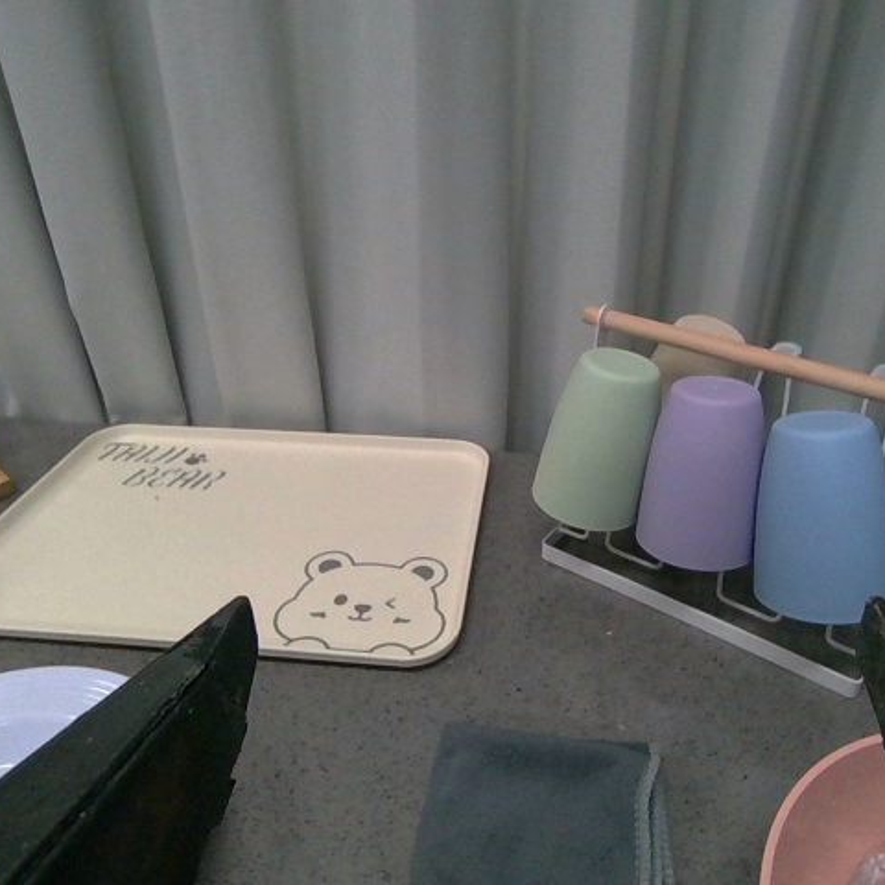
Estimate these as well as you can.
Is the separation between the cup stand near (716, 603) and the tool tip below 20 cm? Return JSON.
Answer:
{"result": false}
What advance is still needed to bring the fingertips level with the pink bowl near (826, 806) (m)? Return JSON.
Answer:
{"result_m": 0.108}
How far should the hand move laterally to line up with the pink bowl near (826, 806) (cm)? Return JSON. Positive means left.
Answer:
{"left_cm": -13.1}
